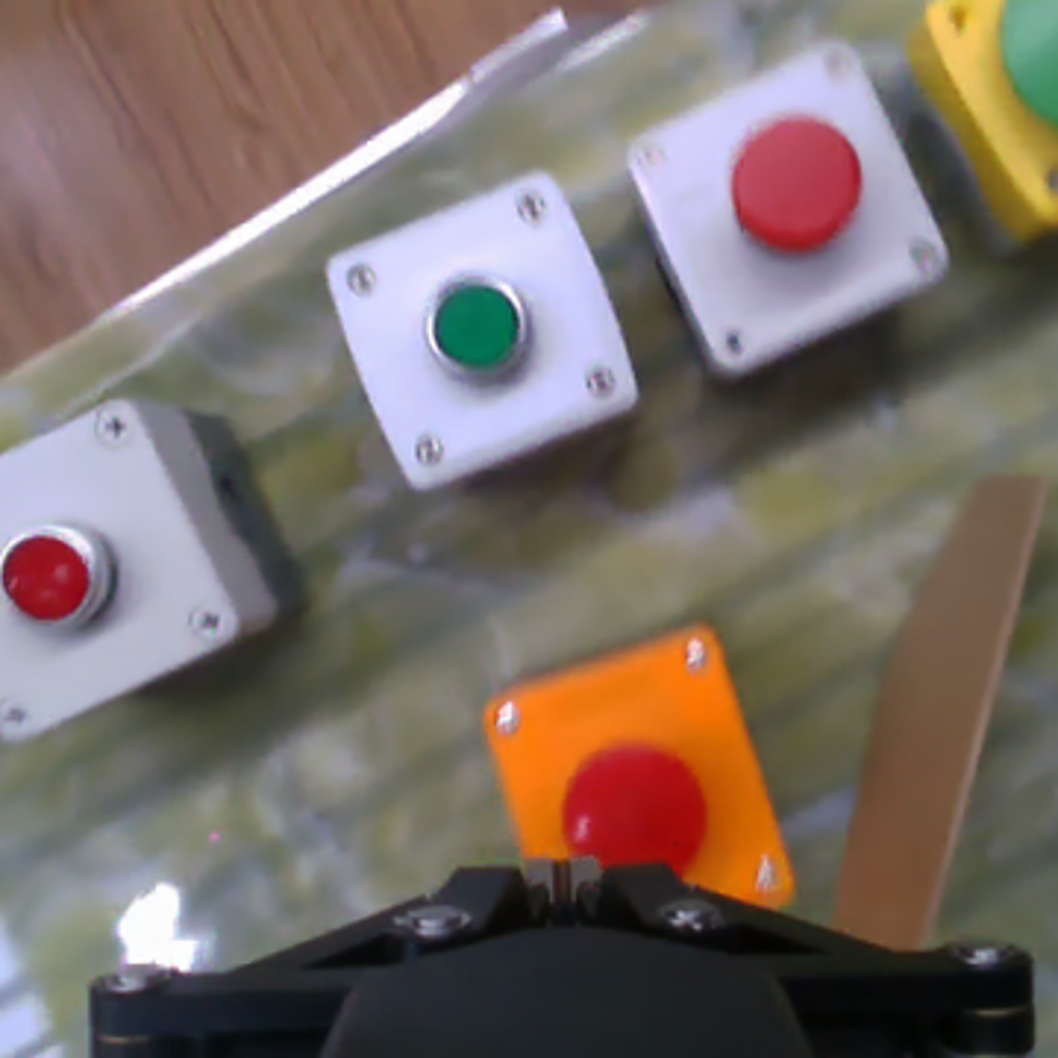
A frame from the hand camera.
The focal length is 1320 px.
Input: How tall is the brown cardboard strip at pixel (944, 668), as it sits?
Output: 0.108 m
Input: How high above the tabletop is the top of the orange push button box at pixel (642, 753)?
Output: 0.087 m
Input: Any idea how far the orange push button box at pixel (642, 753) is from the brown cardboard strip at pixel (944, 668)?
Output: 0.095 m
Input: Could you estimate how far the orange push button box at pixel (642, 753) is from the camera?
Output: 0.362 m
